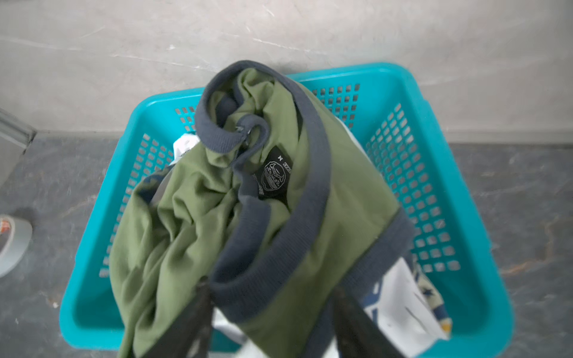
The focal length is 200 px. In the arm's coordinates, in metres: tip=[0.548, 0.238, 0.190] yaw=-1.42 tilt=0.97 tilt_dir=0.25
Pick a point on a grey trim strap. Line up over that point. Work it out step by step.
Grey trim strap: pixel (243, 288)
Spot straight below the gripper: (276, 292)
Gap right in the picture: about -0.015 m
Gap up in the picture: about 0.001 m
Picture right, in the arm's axes = (cos(yaw), sin(yaw)) = (cos(-1.42), sin(-1.42)) = (0.150, -0.989)
Picture up, in the arm's axes = (-sin(yaw), cos(yaw)) = (0.989, 0.150)
Move = gap right * picture right + gap up * picture up = -0.015 * (0.150, -0.989) + 0.001 * (0.989, 0.150) = (-0.001, 0.015) m
Target = tip + move = (0.548, 0.238) + (-0.001, 0.015) = (0.547, 0.253) m
Distance to move = sqrt((-0.001)^2 + 0.015^2) = 0.015 m
Already lined up (within 0.02 m)? 0.015 < 0.02, so yes
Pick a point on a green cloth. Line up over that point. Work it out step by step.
Green cloth: pixel (172, 228)
Spot straight below the gripper: (276, 292)
Gap right in the picture: about -0.088 m
Gap up in the picture: about 0.043 m
Picture right, in the arm's axes = (cos(yaw), sin(yaw)) = (cos(-1.42), sin(-1.42)) = (0.150, -0.989)
Picture up, in the arm's axes = (-sin(yaw), cos(yaw)) = (0.989, 0.150)
Move = gap right * picture right + gap up * picture up = -0.088 * (0.150, -0.989) + 0.043 * (0.989, 0.150) = (0.029, 0.093) m
Target = tip + move = (0.548, 0.238) + (0.029, 0.093) = (0.577, 0.331) m
Distance to move = sqrt(0.029^2 + 0.093^2) = 0.097 m
Already lined up (within 0.02 m)? 0.097 >= 0.02, so no
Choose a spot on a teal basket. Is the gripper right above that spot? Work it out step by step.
Teal basket: pixel (371, 95)
Spot straight below the gripper: (276, 292)
Gap right in the picture: about 0.111 m
Gap up in the picture: about 0.204 m
Picture right, in the arm's axes = (cos(yaw), sin(yaw)) = (cos(-1.42), sin(-1.42)) = (0.150, -0.989)
Picture up, in the arm's axes = (-sin(yaw), cos(yaw)) = (0.989, 0.150)
Move = gap right * picture right + gap up * picture up = 0.111 * (0.150, -0.989) + 0.204 * (0.989, 0.150) = (0.218, -0.079) m
Target = tip + move = (0.548, 0.238) + (0.218, -0.079) = (0.766, 0.159) m
Distance to move = sqrt(0.218^2 + (-0.079)^2) = 0.232 m
Lined up (within 0.02 m)? 0.232 >= 0.02, so no
